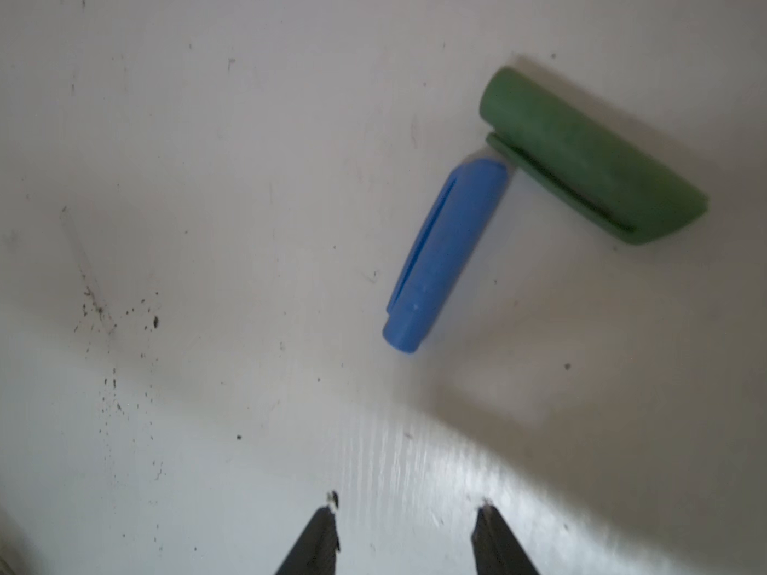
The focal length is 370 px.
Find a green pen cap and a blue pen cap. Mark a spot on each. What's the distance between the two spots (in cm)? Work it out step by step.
Green pen cap: pixel (589, 154), depth ≈ 8.6 cm
Blue pen cap: pixel (444, 256), depth ≈ 10.7 cm
Difference across the image ≈ 3.7 cm
Depth difference = 10.7 − 8.6 = 2.1 cm
Distance = √(difference across the image² + depth difference²) = √(3.7² + 2.1²) = 4.3 cm
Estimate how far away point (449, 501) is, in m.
0.125
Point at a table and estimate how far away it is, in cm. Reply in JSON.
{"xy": [110, 341], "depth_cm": 21.9}
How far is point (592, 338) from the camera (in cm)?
10.0
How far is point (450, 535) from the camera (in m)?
0.126
